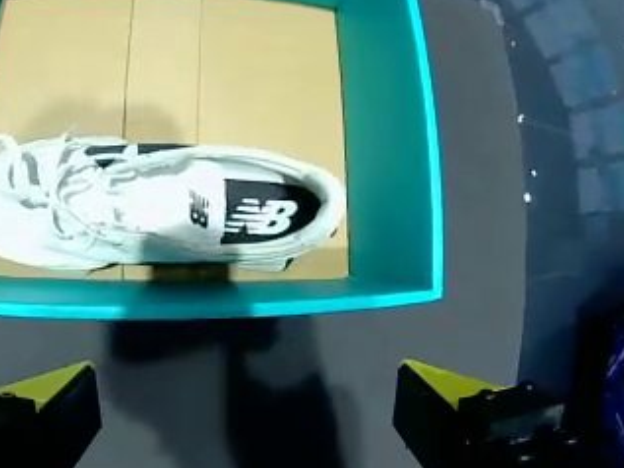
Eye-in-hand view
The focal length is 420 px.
Please report the distance between the lens and the point at (245, 250). Measure in m. Roughly is fine. Number only.
0.27
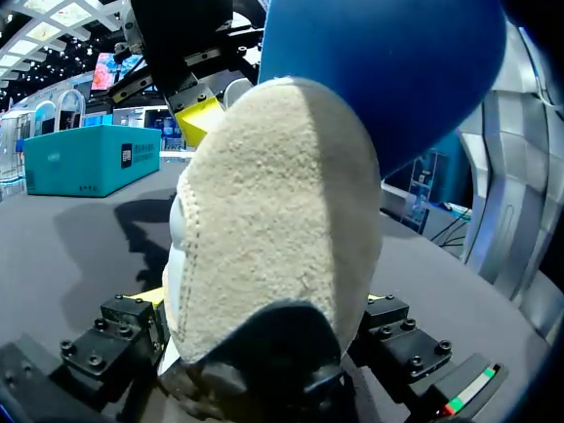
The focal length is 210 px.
Please report the distance between the lens and the point at (429, 245). Measure in m. Roughly is fine. Number only.
0.30
